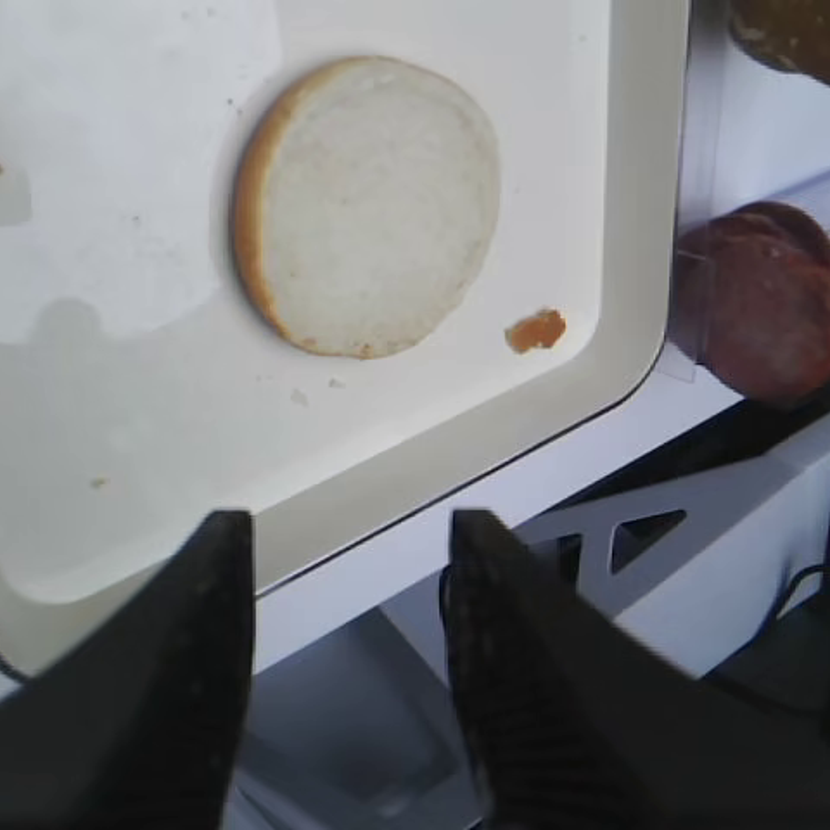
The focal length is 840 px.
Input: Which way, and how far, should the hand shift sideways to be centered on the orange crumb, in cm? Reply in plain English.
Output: Roughly 7.0 centimetres to the right.
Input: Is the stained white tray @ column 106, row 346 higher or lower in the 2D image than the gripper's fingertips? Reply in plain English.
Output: The stained white tray @ column 106, row 346 is higher in the 2D image.
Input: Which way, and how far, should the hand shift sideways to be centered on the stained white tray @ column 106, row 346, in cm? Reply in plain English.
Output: Roughly 6.3 centimetres to the left.
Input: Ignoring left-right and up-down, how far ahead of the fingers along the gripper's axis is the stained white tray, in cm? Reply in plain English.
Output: 10.9 centimetres in the pointing direction.
